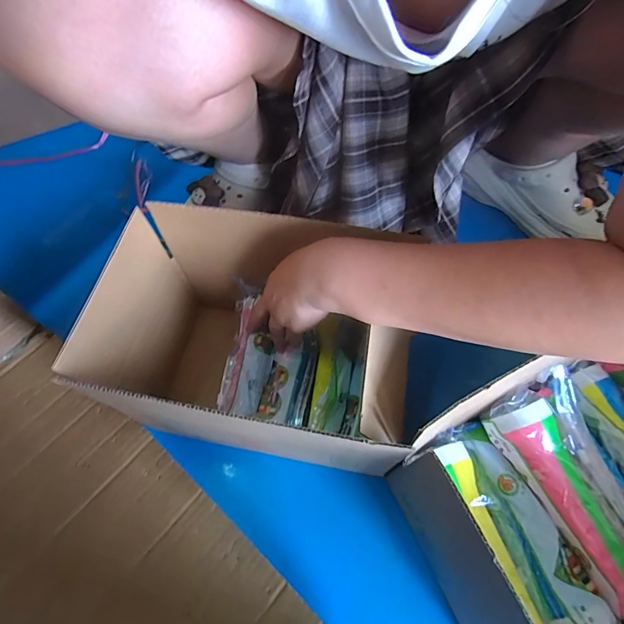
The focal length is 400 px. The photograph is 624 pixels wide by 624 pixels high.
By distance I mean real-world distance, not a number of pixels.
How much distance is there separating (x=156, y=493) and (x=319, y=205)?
35.8 cm

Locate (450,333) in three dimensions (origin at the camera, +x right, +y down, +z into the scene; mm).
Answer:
(97, 15, 279)

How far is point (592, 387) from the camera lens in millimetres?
365

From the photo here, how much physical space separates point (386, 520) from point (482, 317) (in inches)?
10.23

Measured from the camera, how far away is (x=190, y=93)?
24.1 centimetres

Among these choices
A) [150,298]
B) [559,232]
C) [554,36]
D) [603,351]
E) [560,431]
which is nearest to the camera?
[603,351]

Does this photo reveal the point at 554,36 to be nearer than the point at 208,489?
Yes

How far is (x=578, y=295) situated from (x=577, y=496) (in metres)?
0.198

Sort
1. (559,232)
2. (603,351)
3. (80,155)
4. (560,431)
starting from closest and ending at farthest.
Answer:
(603,351)
(560,431)
(559,232)
(80,155)

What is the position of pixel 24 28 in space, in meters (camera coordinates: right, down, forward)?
(-0.132, -0.131, 0.183)

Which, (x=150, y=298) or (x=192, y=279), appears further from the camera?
(x=192, y=279)

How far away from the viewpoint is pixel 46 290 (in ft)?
1.799

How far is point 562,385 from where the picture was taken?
358 mm

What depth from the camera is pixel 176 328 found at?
0.471 metres

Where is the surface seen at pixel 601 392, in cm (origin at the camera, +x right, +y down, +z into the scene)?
(26.3, 7.4, 36.1)

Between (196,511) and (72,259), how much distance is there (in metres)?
0.398

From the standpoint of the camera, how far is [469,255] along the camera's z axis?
257 millimetres

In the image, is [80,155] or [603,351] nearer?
[603,351]

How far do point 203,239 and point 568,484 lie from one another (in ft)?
1.265

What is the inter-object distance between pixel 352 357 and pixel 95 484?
0.310 m

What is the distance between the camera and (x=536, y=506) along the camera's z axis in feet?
1.046

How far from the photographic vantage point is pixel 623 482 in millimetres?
332

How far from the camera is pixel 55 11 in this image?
17.8 cm
